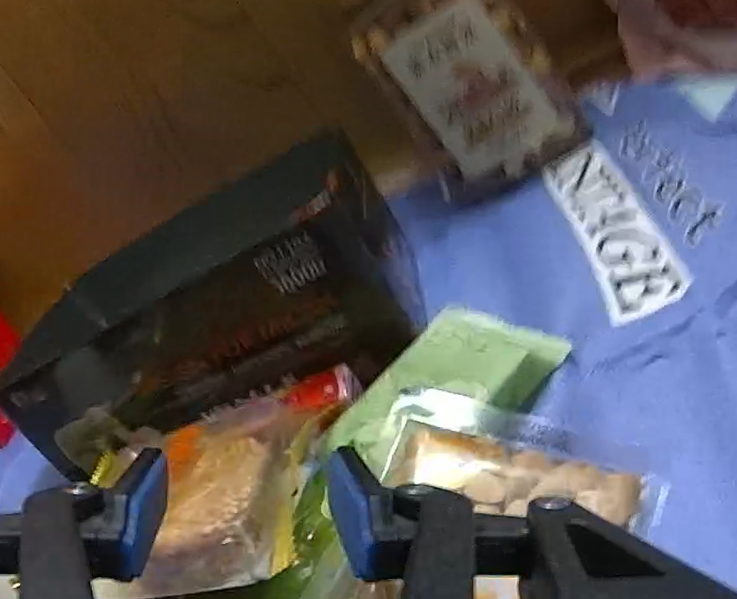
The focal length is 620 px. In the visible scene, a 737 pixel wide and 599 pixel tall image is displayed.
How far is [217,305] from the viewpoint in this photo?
25.0cm

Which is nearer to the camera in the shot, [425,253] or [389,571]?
[389,571]

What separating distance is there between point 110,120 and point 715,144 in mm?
402

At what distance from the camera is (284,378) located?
26.7 cm

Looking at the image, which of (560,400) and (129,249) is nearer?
(560,400)

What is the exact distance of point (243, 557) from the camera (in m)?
0.166

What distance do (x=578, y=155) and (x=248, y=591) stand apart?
0.874ft

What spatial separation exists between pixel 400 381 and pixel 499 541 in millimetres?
135

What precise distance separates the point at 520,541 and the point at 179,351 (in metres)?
0.200

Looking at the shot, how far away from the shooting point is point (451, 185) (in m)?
0.364

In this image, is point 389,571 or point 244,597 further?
point 244,597

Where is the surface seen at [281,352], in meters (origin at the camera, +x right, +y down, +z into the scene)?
(-0.037, 0.022, 0.261)

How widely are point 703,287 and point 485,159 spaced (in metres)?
0.171

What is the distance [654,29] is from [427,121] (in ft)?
0.530

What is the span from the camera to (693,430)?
16.1 cm

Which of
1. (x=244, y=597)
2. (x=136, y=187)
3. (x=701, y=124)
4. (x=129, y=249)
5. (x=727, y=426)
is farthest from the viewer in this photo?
(x=136, y=187)

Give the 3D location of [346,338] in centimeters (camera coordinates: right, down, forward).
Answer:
(-0.9, 1.6, 25.9)

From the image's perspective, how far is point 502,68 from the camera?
0.317 meters

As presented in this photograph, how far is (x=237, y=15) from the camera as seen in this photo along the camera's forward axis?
1.283ft

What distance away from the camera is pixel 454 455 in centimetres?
18.2

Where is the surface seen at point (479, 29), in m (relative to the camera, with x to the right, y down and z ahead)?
(0.064, -0.142, 0.309)

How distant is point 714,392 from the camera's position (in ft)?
0.544

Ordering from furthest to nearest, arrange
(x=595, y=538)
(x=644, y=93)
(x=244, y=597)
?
(x=644, y=93), (x=244, y=597), (x=595, y=538)
